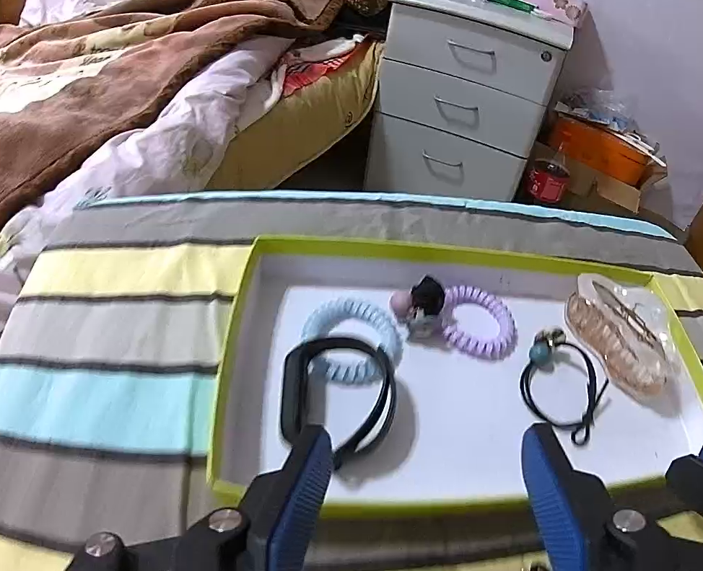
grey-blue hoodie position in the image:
can't see any grey-blue hoodie
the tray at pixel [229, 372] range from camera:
20.2 cm
